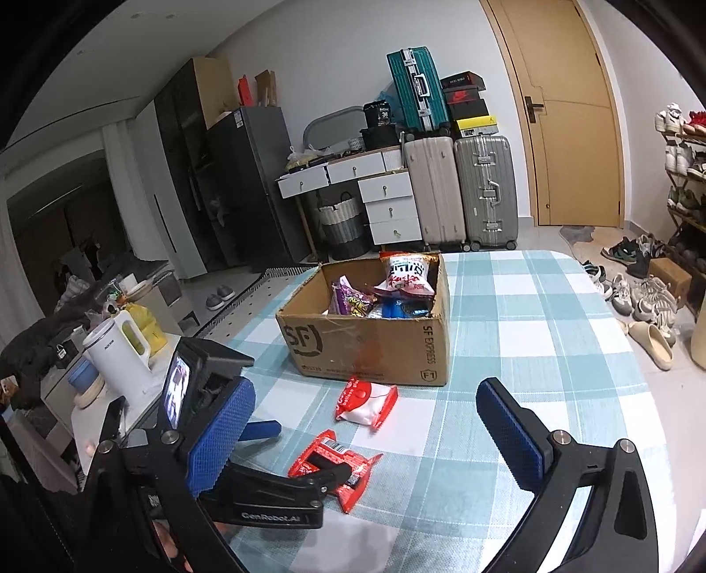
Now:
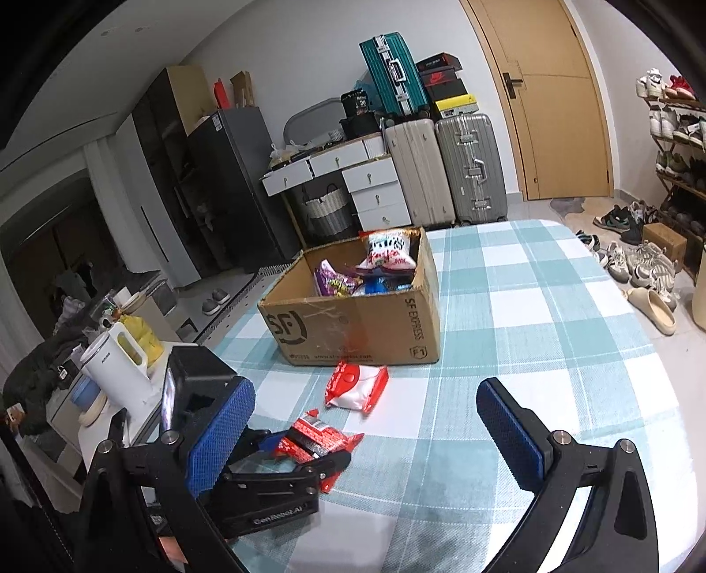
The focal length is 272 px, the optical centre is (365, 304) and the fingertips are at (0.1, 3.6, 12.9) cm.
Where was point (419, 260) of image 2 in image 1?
[438, 289]
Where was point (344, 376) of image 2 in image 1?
[355, 392]
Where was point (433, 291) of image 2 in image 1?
[446, 317]
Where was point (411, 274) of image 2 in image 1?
[429, 300]
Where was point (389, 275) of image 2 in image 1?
[407, 298]
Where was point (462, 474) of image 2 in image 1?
[462, 492]
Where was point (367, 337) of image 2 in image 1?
[380, 356]
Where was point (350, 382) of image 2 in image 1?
[361, 398]
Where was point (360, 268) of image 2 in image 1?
[379, 289]
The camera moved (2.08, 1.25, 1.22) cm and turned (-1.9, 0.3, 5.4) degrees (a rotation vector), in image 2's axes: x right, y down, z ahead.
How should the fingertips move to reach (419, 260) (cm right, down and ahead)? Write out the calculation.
In image 1: (438, 289)
Lens distortion: small
With the camera's turn undone = (438, 289) rotated by (1.9, -0.3, -5.4) degrees = (435, 273)
Parallax in x = 435 − 419 = 16 px
Pixels from centre = 435 − 365 = 70 px
Depth = (focal length × move right − pixels from centre × move ahead) / parallax = (272 × 2.08 − 70 × 1.22) / 16 = (565.76 − 85.4) / 16 = 480.36 / 16 = 30.0 cm
Right of the camera = (x − centre x) × depth / focal length = (419 − 365) × 30.0 / 272 = 6.0 cm
Down from the camera = (y − centre y) × depth / focal length = (260 − 304) × 30.0 / 272 = -4.9 cm
From the fingertips = (right, down, depth) − fingertips = (6.0, -4.9, 30.0) − (0.1, 3.6, 12.9) = (5.9, -8.5, 17.1) cm
Is that point where the fingertips would close? no
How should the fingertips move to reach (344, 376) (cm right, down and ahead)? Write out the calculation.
In image 1: (355, 392)
Lens distortion: too large to triangulate
Depth ≈ 30.5 cm
Right of the camera ≈ -2.5 cm
Down from the camera ≈ 8.3 cm
From the fingertips = (right, down, depth) − fingertips = (-2.5, 8.3, 30.5) − (0.1, 3.6, 12.9) = (-2.6, 4.7, 17.6) cm
Is that point where the fingertips would close? no
